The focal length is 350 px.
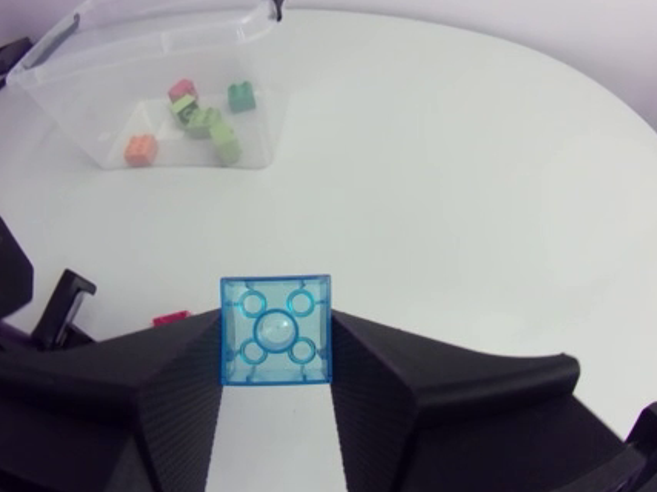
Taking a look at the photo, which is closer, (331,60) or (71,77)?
(71,77)

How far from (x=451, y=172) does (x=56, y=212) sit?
465mm

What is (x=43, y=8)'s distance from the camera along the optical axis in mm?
542

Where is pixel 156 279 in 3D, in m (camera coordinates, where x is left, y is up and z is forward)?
(0.158, -0.032, 0.295)

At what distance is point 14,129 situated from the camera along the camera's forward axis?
44.2 centimetres

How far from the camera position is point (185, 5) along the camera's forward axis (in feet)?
1.009

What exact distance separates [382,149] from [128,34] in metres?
0.349

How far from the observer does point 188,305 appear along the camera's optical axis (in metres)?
0.284

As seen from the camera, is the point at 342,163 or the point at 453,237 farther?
the point at 342,163

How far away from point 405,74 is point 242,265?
32.8cm

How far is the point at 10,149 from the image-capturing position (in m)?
0.413

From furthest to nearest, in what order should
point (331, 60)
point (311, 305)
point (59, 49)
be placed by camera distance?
1. point (331, 60)
2. point (59, 49)
3. point (311, 305)

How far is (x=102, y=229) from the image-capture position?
323 mm

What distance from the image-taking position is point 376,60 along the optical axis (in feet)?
1.442

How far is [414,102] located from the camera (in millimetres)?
395

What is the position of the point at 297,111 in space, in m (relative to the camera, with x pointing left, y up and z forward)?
(0.034, 0.159, 0.392)

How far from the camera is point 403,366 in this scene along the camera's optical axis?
55 millimetres

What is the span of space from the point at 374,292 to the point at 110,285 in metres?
0.249

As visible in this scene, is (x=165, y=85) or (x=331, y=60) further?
(x=331, y=60)

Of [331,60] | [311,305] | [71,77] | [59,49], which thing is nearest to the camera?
[311,305]

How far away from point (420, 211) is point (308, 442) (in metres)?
0.222

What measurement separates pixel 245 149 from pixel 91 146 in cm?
19.5

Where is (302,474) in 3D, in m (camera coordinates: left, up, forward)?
(0.013, -0.169, 0.219)
